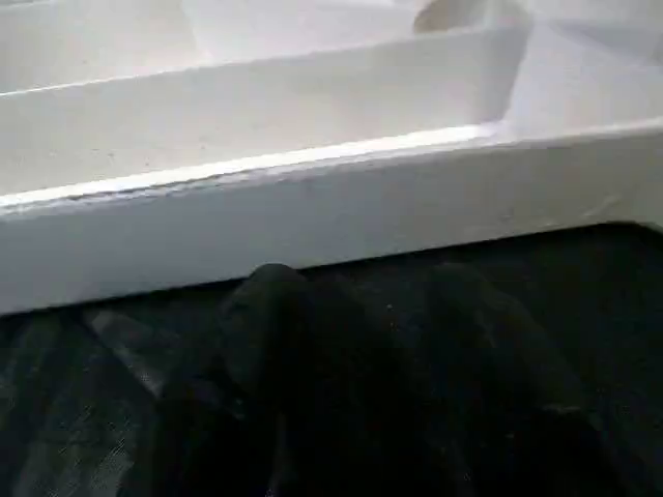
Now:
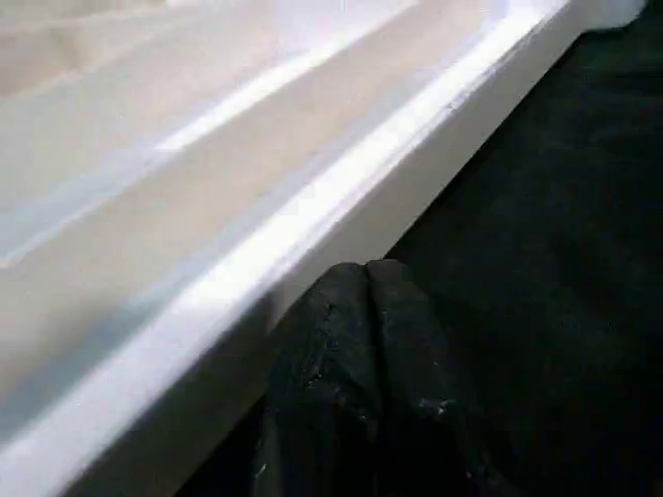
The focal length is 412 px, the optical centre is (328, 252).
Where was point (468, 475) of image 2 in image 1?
on the gripper
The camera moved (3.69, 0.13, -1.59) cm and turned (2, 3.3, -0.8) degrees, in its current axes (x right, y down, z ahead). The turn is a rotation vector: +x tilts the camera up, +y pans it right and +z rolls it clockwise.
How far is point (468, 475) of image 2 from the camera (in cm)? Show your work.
In image 1: it moves with the camera, so can't triangulate
Depth: about 4.5 cm
